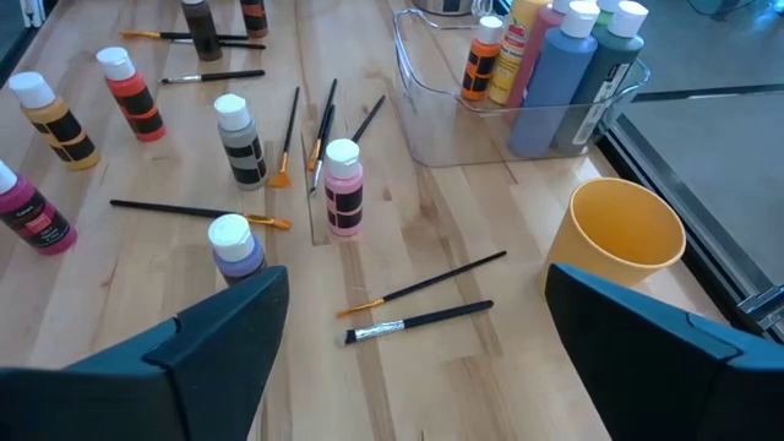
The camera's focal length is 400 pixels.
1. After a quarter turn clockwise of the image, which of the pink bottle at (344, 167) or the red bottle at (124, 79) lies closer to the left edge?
the pink bottle
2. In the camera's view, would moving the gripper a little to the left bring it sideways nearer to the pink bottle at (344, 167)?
yes
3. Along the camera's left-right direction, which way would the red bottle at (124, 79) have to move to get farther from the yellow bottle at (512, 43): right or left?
left
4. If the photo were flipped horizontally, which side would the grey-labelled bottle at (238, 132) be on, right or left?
right
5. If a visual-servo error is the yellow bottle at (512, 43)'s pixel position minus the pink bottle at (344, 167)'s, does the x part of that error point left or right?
right
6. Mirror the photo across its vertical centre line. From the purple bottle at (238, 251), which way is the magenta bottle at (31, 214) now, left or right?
right
